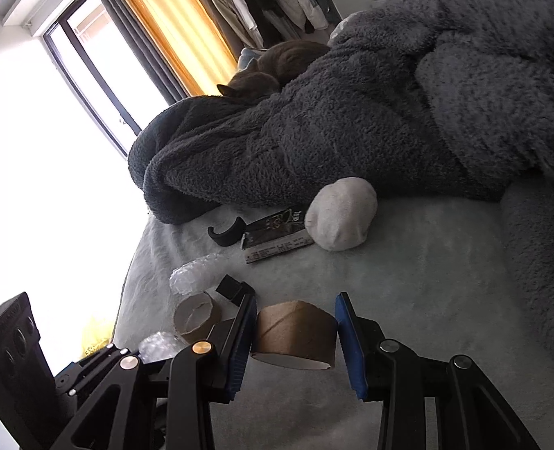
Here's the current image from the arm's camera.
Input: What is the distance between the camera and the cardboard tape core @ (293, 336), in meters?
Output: Roughly 0.090 m.
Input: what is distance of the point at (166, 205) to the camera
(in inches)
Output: Roughly 14.9 in.
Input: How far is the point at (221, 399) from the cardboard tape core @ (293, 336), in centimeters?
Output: Roughly 3.8 cm.
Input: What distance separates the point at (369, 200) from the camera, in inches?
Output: Roughly 7.3 in.
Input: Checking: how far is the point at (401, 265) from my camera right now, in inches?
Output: Roughly 6.8 in.
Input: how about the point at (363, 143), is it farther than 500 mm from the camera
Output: No.
